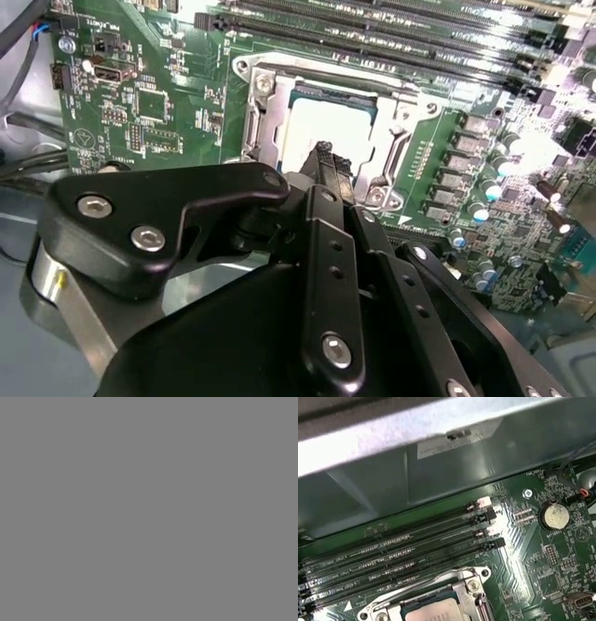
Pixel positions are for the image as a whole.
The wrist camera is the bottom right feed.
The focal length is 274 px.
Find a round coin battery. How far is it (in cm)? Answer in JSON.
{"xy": [555, 516], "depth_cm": 20.6}
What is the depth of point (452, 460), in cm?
12.0
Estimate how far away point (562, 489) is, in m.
0.21
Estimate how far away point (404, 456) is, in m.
0.10
